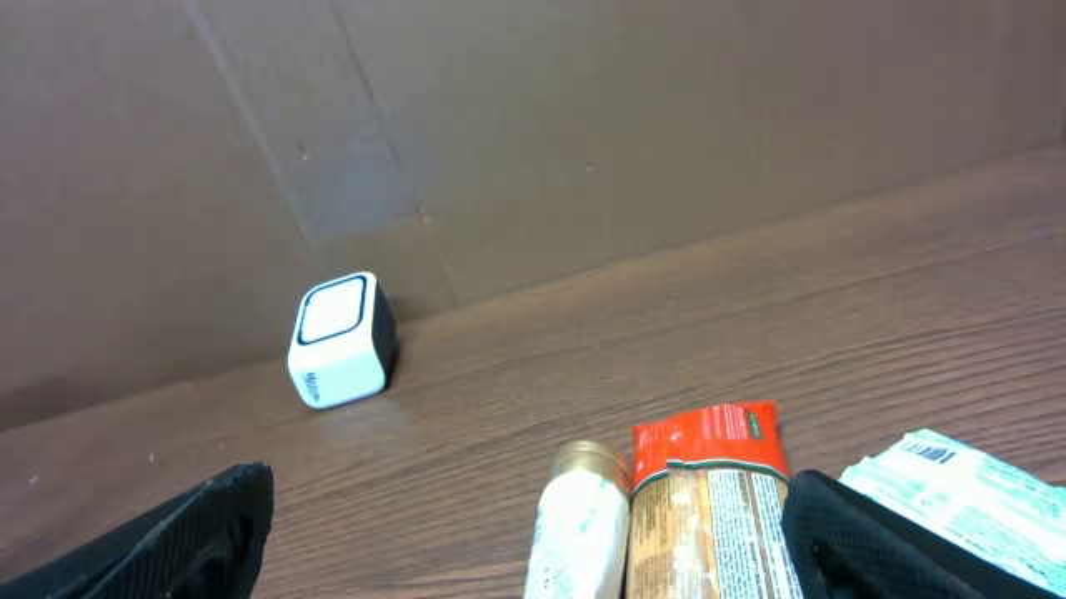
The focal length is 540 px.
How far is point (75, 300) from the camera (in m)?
0.715
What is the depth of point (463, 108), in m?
0.568
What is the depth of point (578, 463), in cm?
30.0
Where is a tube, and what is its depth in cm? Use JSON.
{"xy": [583, 533], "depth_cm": 25.7}
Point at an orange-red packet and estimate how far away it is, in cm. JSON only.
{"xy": [717, 490], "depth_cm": 27.1}
